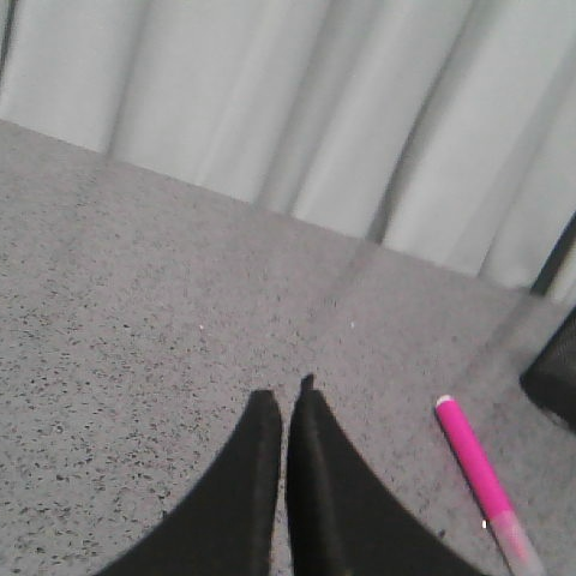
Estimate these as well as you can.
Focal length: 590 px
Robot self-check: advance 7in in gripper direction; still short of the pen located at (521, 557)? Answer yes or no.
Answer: no
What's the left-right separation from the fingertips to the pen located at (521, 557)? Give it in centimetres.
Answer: 12.3 right
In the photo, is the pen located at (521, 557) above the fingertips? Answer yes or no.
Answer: no
